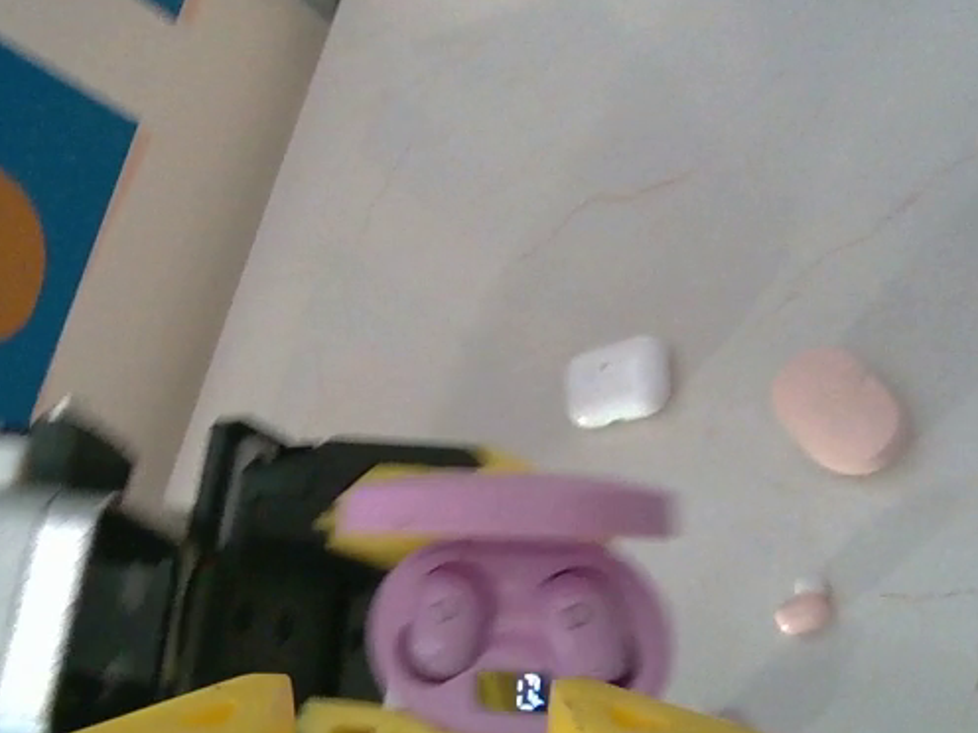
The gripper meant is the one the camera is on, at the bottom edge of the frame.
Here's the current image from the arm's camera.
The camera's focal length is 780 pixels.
Prompt: How far ahead, along the approach direction, is the loose pink earbud from the gripper fingers?
Response: 193 mm

Prompt: Find the depth of the pink case at <840, 408>.
Response: 324 mm

Prompt: Figure out whether the pink case at <840, 408> lies left or right of the hand.
Response: right

Prompt: I want to know the distance between the gripper fingertips and the white case at <616, 383>.
Response: 342 mm

Prompt: Does the loose pink earbud lie left or right of the jaws?
Response: right

